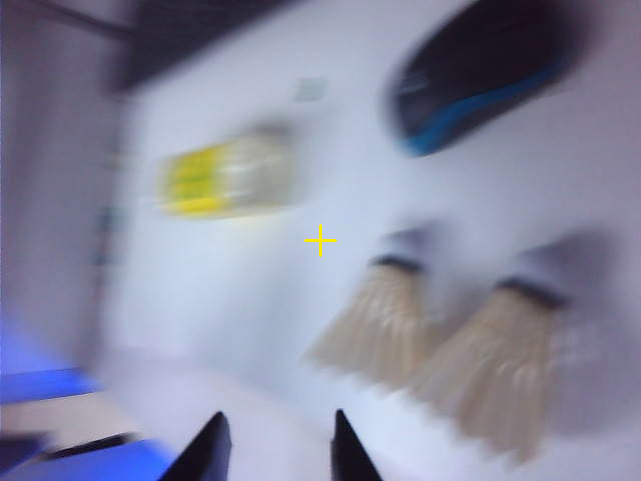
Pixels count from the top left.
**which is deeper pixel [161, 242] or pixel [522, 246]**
Pixel [161, 242]

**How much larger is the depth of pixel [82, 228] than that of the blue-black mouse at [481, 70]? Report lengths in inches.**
21.1 inches

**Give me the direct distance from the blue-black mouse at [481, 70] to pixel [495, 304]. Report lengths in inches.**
4.3 inches

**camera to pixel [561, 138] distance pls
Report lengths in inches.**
8.5 inches

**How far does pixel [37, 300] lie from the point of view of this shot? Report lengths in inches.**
28.2 inches

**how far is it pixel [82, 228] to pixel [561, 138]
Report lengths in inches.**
29.2 inches

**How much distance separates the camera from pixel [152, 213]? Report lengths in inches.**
21.8 inches

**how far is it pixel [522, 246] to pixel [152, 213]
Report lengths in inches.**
17.8 inches

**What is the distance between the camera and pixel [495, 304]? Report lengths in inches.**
7.9 inches

